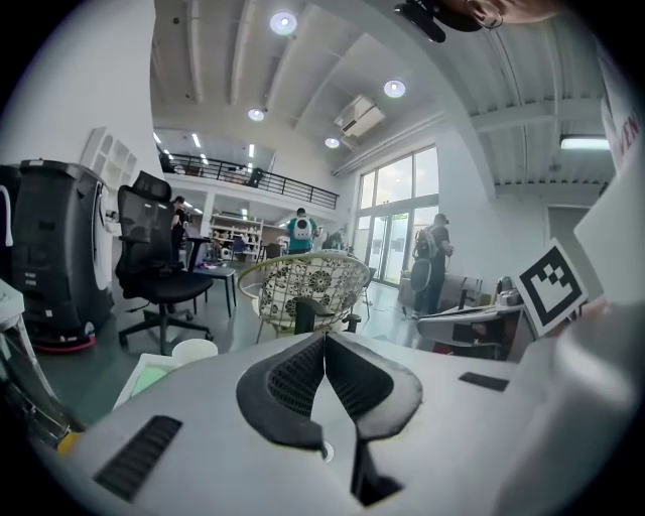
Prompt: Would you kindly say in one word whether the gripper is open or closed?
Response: Closed

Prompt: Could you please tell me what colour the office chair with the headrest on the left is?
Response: Black

Prompt: Any idea how far the spot @ column 194, row 352 is from the wicker chair @ column 307, row 283? I need it in m. Roughly is fine.
Response: 0.3m.

Prompt: Can you tell me which is farther away, the spot @ column 194, row 352 or the wicker chair @ column 307, row 283?
Response: The wicker chair.

Prompt: Estimate, in the real 3D scene, the distance from pixel column 407, row 188 to pixel column 288, row 194. I need it in m. Roughly is fine.
Response: 4.1m.

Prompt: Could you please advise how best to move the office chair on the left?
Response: Roll it gently on its wheels

